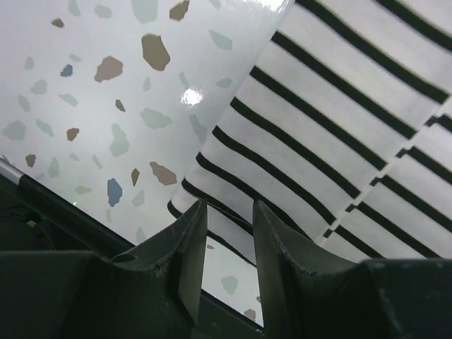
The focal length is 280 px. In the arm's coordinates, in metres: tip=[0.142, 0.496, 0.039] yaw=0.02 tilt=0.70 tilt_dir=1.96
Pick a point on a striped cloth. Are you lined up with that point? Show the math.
Striped cloth: at (333, 133)
Going straight down, the gripper lands at: (239, 195)
Error right in the picture ≈ 0.051 m
Error up in the picture ≈ 0.039 m
Picture right, in the arm's axes = (cos(yaw), sin(yaw)) = (cos(0.02), sin(0.02)) = (1.000, 0.020)
Picture up, in the arm's axes = (-sin(yaw), cos(yaw)) = (-0.020, 1.000)
Move = error right × picture right + error up × picture up = 0.051 × (1.000, 0.020) + 0.039 × (-0.020, 1.000) = (0.050, 0.040) m
New position = tip + move = (0.142, 0.496) + (0.050, 0.040) = (0.192, 0.536) m
Distance to move = √(0.050² + 0.040²) = 0.064 m
Lined up (within 0.02 m)? 0.064 ≥ 0.02, so no
